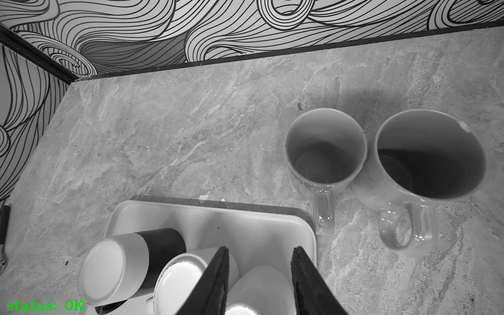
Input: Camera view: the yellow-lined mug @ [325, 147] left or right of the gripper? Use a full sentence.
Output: In this image, the yellow-lined mug @ [325, 147] sits on the gripper's right.
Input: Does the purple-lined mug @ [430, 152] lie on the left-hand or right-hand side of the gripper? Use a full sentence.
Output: Aligning the TCP with the purple-lined mug @ [430, 152] requires a shift to the right.
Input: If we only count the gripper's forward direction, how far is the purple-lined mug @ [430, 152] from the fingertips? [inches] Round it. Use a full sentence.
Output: The gripper's remaining advance to be level with the purple-lined mug @ [430, 152] is 5 inches.
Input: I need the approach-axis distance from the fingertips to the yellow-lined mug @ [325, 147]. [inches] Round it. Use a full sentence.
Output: The yellow-lined mug @ [325, 147] lies ahead of the gripper tips, along the gripper axis, by 7 inches.
